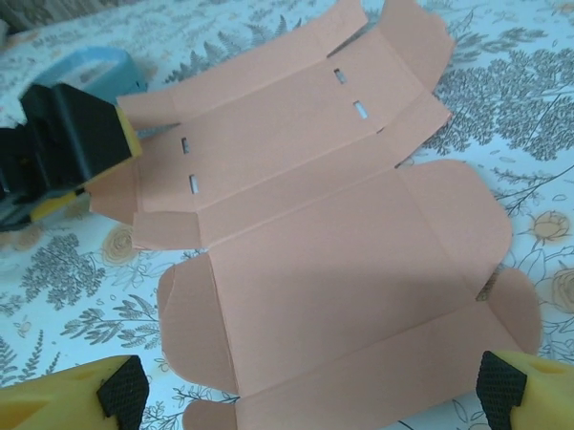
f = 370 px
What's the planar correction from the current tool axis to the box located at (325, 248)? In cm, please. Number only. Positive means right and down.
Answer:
[1.1, 4.1]
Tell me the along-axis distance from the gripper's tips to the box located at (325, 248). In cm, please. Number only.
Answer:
14.2
